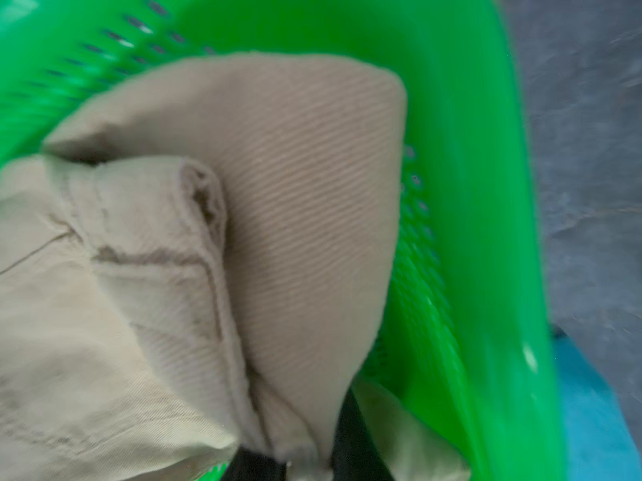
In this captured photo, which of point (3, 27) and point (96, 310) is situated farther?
point (96, 310)

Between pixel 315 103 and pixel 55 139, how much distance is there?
9.6cm

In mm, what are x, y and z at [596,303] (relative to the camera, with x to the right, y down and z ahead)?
(156, 34, 168)

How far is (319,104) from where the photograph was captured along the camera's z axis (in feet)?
0.221

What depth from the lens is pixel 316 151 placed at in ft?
0.226

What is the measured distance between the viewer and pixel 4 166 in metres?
0.103

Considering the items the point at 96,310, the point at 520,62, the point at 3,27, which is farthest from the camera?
the point at 520,62

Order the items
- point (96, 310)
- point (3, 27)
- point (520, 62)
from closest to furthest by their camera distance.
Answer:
point (3, 27), point (96, 310), point (520, 62)

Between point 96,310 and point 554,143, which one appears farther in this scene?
point 554,143

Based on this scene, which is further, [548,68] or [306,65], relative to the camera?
[548,68]

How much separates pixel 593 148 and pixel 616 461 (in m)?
0.154

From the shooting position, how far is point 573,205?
149 mm

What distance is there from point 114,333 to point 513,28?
0.705 feet

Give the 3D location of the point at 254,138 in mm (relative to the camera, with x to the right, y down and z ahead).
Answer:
(-17, -24, 68)

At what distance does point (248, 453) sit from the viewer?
0.206ft

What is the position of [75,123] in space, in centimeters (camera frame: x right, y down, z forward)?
(-8.5, -3.8, 8.6)

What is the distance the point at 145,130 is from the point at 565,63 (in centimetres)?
17.4

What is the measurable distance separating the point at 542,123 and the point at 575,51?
0.028m

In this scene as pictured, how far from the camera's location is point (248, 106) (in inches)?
2.67

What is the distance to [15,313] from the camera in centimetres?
11.3

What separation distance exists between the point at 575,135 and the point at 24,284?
26.2 centimetres

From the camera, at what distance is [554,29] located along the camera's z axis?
124 mm

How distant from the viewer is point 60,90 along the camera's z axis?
83 mm
